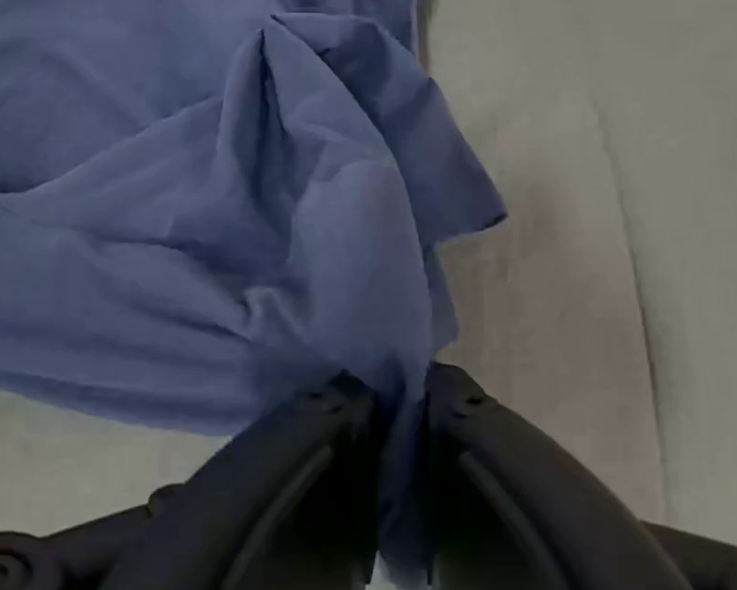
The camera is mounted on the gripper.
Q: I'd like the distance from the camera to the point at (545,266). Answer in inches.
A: From the lens, the point at (545,266) is about 6.8 inches away.
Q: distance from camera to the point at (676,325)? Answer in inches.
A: The camera sees the point at (676,325) at a depth of 6.2 inches.
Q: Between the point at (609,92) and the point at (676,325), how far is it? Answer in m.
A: The real-world distance between the point at (676,325) and the point at (609,92) is approximately 0.099 metres.
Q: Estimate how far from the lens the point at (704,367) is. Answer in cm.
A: The point at (704,367) appears at a camera distance of 15.2 centimetres.
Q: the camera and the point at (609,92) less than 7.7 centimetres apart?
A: no
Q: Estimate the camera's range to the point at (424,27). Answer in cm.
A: From the lens, the point at (424,27) is about 21.2 centimetres away.
